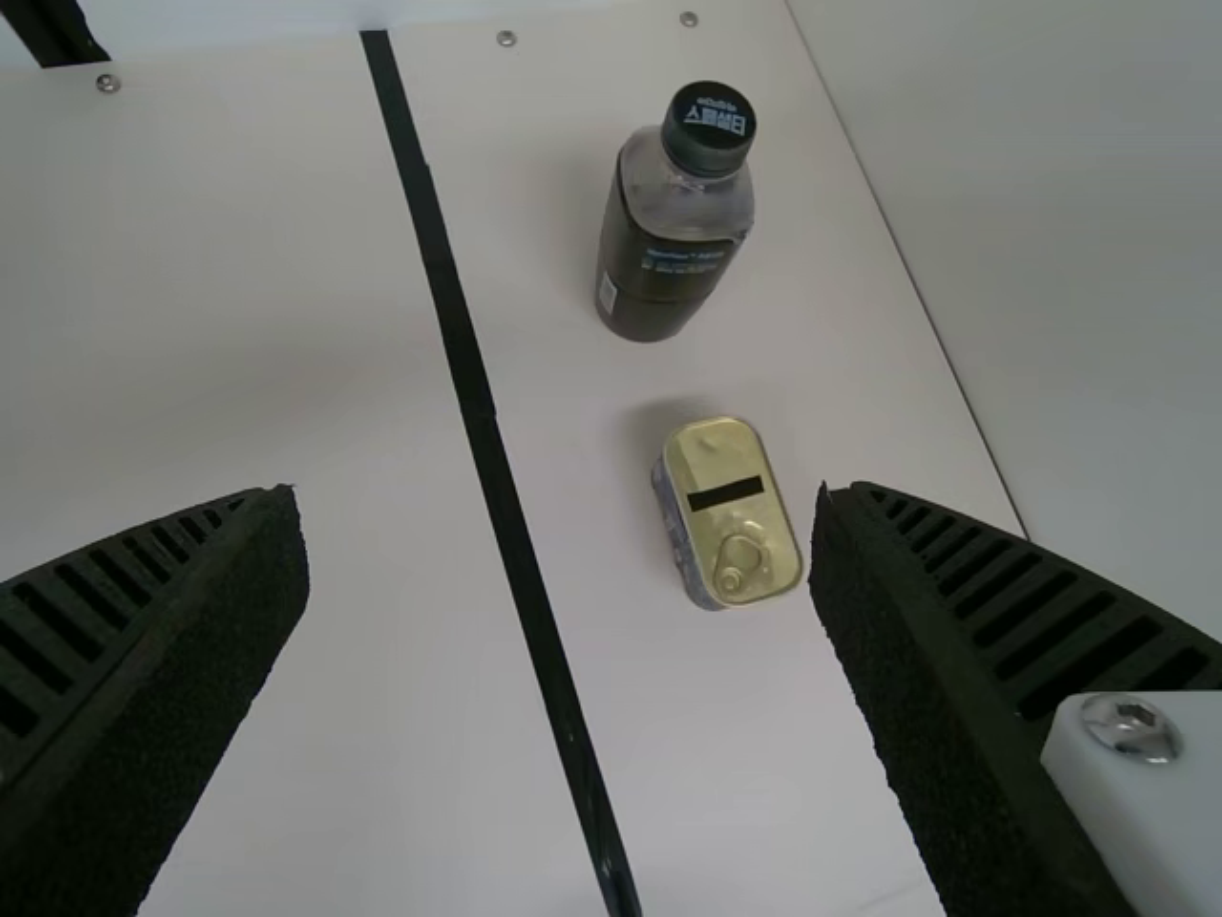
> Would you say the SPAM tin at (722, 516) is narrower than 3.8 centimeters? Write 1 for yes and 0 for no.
0
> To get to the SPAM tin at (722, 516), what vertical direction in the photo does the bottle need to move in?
Down
